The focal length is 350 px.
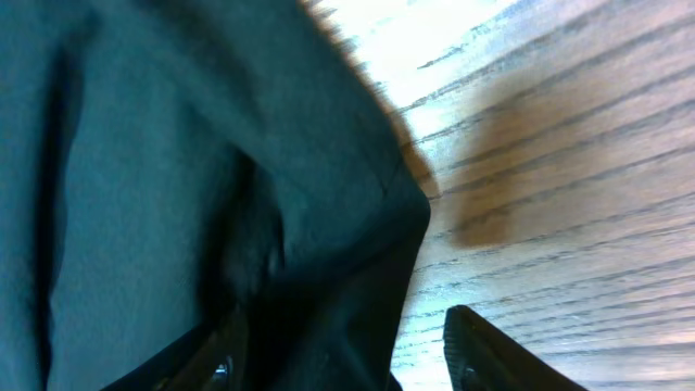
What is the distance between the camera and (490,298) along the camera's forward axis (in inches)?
4.65

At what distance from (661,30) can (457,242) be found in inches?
3.02

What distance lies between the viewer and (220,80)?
0.11m

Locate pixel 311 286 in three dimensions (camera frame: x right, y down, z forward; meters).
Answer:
(-0.012, 0.032, 0.124)

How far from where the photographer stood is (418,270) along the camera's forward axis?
12.3 cm

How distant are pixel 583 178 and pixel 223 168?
4.40 inches

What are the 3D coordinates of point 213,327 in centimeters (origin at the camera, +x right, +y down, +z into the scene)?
(-2.9, 2.9, 7.6)

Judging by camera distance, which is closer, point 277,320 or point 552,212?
point 552,212

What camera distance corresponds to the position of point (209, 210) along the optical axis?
123 millimetres

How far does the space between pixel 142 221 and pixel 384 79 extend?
0.339ft

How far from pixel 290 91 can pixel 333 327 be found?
8.1 centimetres

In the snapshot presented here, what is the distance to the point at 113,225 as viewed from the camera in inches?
5.47

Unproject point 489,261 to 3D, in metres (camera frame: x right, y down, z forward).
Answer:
(0.047, 0.022, 0.115)

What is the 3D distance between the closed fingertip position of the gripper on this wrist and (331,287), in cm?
2.7

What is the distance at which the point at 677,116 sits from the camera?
9.1 cm

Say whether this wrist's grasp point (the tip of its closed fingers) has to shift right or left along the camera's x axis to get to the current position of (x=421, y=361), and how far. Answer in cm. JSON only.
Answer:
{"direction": "right", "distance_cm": 2.9}

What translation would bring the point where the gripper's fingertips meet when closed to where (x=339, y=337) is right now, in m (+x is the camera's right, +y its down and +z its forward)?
(-0.002, 0.015, 0.028)

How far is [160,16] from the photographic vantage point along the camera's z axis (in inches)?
4.36

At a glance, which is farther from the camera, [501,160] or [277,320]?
[277,320]

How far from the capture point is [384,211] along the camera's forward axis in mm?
112

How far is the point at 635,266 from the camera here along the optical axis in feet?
0.34

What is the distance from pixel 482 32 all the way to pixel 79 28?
0.442 ft

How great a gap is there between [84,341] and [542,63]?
21.3cm

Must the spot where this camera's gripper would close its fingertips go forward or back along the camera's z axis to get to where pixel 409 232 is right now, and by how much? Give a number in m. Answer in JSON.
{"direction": "forward", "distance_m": 0.020}
